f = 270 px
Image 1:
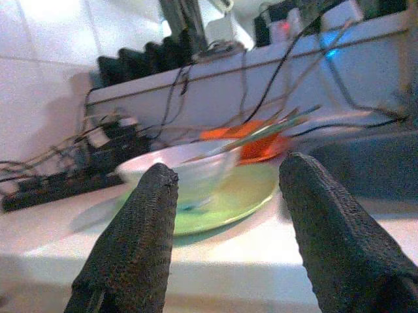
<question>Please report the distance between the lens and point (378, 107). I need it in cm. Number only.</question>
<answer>59.7</answer>
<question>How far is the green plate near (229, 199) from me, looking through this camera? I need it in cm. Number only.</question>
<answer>32.3</answer>
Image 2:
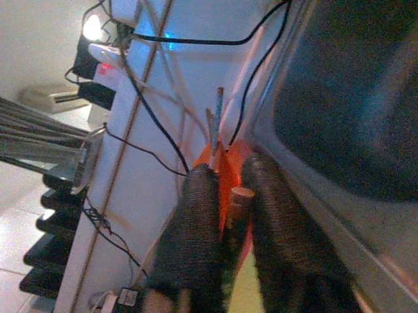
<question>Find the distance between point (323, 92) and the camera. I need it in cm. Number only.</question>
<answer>38.6</answer>
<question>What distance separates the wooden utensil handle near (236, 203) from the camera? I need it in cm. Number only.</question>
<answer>8.0</answer>
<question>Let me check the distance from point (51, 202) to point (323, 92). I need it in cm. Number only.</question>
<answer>60.3</answer>
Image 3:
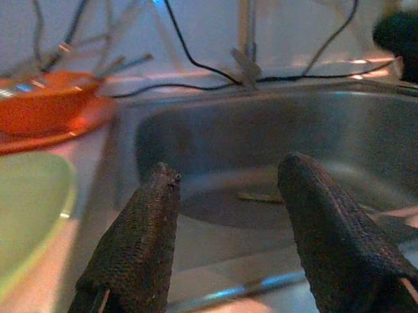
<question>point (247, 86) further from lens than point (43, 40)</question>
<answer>Yep.</answer>
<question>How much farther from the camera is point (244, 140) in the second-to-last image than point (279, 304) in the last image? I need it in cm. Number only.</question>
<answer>30.7</answer>
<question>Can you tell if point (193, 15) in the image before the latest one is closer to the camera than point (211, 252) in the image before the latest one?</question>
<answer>Nope.</answer>
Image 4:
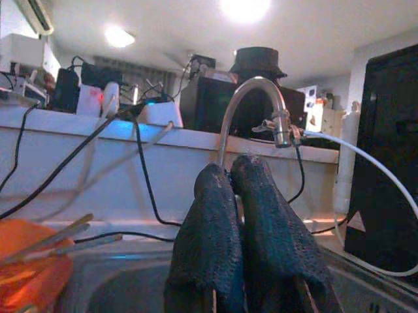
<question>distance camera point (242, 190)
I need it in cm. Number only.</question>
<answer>8.1</answer>
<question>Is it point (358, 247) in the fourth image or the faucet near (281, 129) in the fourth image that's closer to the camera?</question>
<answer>faucet near (281, 129) in the fourth image</answer>
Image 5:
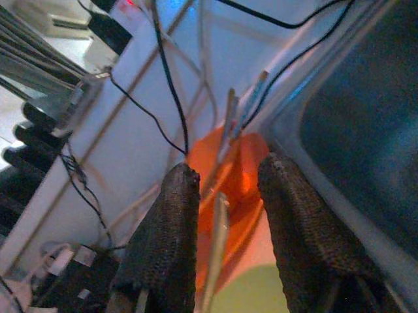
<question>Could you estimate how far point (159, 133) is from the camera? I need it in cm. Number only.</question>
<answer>45.3</answer>
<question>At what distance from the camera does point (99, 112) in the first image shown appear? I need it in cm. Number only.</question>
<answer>84.6</answer>
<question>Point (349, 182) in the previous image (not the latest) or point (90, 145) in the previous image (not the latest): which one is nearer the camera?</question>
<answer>point (90, 145) in the previous image (not the latest)</answer>
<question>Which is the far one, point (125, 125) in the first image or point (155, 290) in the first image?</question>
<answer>point (125, 125) in the first image</answer>
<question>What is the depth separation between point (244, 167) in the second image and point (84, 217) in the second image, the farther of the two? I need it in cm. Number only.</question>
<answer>43.9</answer>
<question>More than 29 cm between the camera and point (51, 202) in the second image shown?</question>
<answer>Yep.</answer>
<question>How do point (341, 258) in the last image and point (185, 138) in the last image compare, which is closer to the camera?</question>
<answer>point (341, 258) in the last image</answer>
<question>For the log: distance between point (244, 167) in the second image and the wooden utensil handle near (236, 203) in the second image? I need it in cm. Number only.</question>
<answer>2.0</answer>
